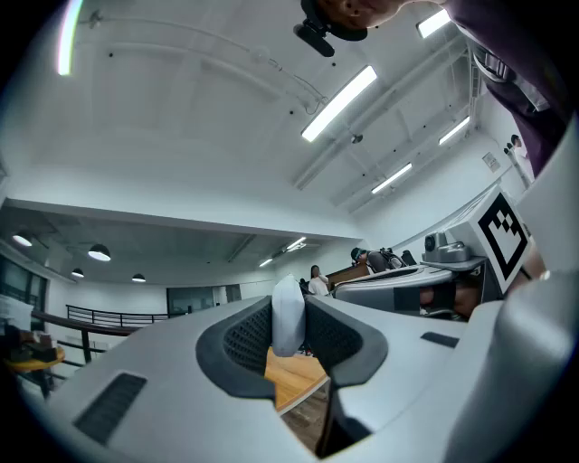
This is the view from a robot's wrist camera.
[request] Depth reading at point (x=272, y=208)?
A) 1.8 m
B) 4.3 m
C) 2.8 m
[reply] C)
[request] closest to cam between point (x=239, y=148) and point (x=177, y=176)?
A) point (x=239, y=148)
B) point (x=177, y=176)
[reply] B)
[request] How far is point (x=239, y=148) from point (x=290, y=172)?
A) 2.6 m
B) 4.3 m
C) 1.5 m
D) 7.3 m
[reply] C)
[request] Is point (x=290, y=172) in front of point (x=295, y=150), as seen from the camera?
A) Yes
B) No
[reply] B)
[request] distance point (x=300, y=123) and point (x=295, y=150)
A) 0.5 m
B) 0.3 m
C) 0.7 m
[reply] C)
